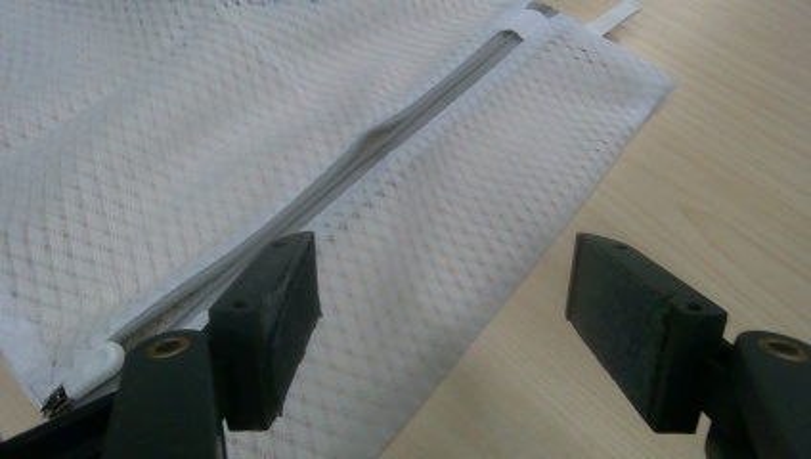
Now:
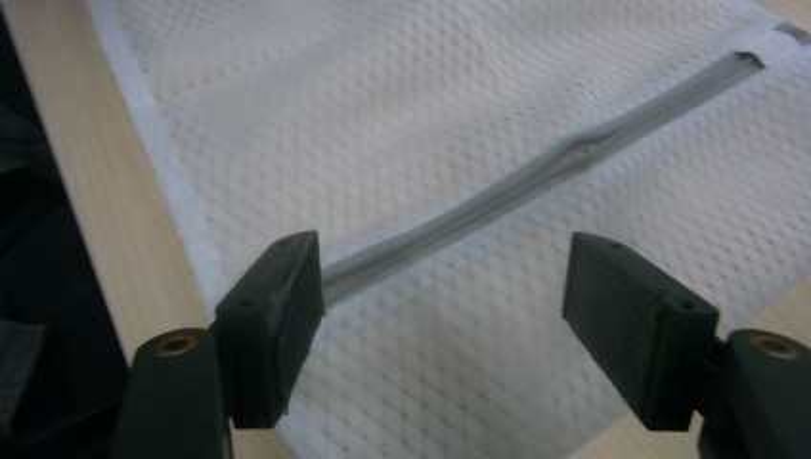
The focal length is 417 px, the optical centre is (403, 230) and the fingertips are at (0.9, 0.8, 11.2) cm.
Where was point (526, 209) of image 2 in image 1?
[336, 204]
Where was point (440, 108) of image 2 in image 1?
[247, 131]
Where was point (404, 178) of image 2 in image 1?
[220, 205]
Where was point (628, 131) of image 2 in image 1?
[418, 114]
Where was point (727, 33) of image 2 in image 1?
[492, 17]
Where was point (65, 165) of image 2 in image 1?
out of view
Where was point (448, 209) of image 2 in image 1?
[264, 223]
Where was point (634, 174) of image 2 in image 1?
[428, 151]
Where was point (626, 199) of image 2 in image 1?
[425, 174]
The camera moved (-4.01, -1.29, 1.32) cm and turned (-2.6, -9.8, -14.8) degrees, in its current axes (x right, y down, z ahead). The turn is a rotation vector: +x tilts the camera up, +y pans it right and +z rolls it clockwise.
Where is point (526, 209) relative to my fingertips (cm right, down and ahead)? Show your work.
Same point in image 1: (336, 204)
Lens distortion: small
With the camera's turn undone = (336, 204) rotated by (2.6, 9.8, 14.8) degrees = (418, 178)
Parallax in x = 418 - 526 = -108 px
Pixels from centre = 418 - 403 = 15 px
Depth = (focal length × move right - pixels from centre × move ahead) / parallax = (417 × (-4.01) - 15 × 1.32) / (-108) = (-1672.17 - 19.8) / (-108) = -1691.97 / (-108) = 15.7 cm
Right of the camera = (x - centre x) × depth / focal length = (526 - 403) × 15.7 / 417 = 4.6 cm
Down from the camera = (y - centre y) × depth / focal length = (209 - 230) × 15.7 / 417 = -0.8 cm
Offset = (right, down, depth) - fingertips = (4.6, -0.8, 15.7) - (0.9, 0.8, 11.2) = (3.7, -1.6, 4.5) cm
Between the fingers? no
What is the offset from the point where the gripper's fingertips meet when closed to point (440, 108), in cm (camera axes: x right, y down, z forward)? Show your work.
Same point in image 1: (247, 131)
Lens distortion: small
With the camera's turn undone = (247, 131) rotated by (2.6, 9.8, 14.8) degrees = (353, 89)
Parallax in x = 353 - 440 = -87 px
Pixels from centre = 353 - 403 = -50 px
Depth = (focal length × move right - pixels from centre × move ahead) / parallax = (417 × (-4.01) - (-50) × 1.32) / (-87) = (-1672.17 - (-66)) / (-87) = -1606.17 / (-87) = 18.5 cm
Right of the camera = (x - centre x) × depth / focal length = (440 - 403) × 18.5 / 417 = 1.6 cm
Down from the camera = (y - centre y) × depth / focal length = (108 - 230) × 18.5 / 417 = -5.4 cm
Offset = (right, down, depth) - fingertips = (1.6, -5.4, 18.5) - (0.9, 0.8, 11.2) = (0.7, -6.2, 7.3) cm
Between the fingers? no
